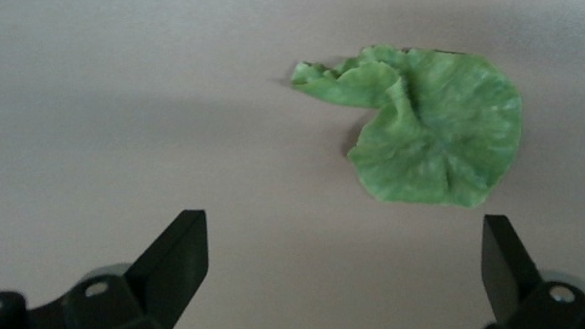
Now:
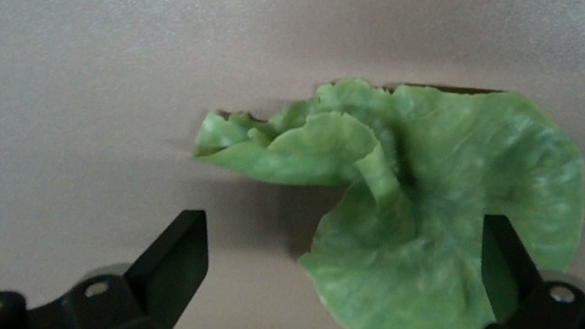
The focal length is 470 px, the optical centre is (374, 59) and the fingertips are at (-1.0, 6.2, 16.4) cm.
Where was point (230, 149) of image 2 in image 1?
[312, 82]
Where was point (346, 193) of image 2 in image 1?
[378, 112]
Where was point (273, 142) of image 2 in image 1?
[339, 77]
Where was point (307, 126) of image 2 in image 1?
[360, 67]
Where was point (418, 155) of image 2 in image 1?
[421, 90]
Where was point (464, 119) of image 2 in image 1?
[448, 67]
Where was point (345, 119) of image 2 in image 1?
[381, 65]
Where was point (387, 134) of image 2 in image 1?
[403, 78]
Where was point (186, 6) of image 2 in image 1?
out of view
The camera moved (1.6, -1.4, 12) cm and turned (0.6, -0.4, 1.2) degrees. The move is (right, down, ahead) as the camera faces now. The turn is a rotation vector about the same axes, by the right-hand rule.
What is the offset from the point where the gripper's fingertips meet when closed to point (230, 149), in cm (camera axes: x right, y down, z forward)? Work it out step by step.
Match in image 1: (312, 82)
Lens distortion: small
With the camera's turn undone = (312, 82) rotated by (-0.6, 0.4, -1.2) degrees = (316, 88)
Shift in x = 316 - 230 = 86 px
Pixels from centre = 316 - 374 = -58 px
Depth = (focal length × move right - pixels from centre × move ahead) / shift = (470 × 1.6 - (-58) × 12) / 86 = (752 - (-696)) / 86 = 1448 / 86 = 16.8 cm
Right of the camera = (x - centre x) × depth / focal length = (230 - 374) × 16.8 / 470 = -5.1 cm
Down from the camera = (y - centre y) × depth / focal length = (149 - 59) × 16.8 / 470 = 3.2 cm
From the fingertips = (right, down, depth) - fingertips = (-5.1, 3.2, 16.8) - (-1.0, 6.2, 16.4) = (-4.1, -3.0, 0.4) cm
Would the fingertips close on that exact spot? no
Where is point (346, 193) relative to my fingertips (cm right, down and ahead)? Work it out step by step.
Match in image 1: (378, 112)
Lens distortion: small
With the camera's turn undone = (378, 112) rotated by (-0.6, 0.4, -1.2) degrees = (382, 117)
Shift in y = 117 - 193 = -76 px
Pixels from centre = 117 - 59 = 58 px
Depth = (focal length × move down - pixels from centre × move ahead) / shift = (470 × (-1.4) - 58 × 12) / (-76) = (-658 - 696) / (-76) = -1354 / (-76) = 17.8 cm
Right of the camera = (x - centre x) × depth / focal length = (346 - 374) × 17.8 / 470 = -1.1 cm
Down from the camera = (y - centre y) × depth / focal length = (193 - 59) × 17.8 / 470 = 5.1 cm
From the fingertips = (right, down, depth) - fingertips = (-1.1, 5.1, 17.8) - (-1.0, 6.2, 16.4) = (-0.1, -1.1, 1.4) cm
Would the fingertips close on that exact spot? maybe
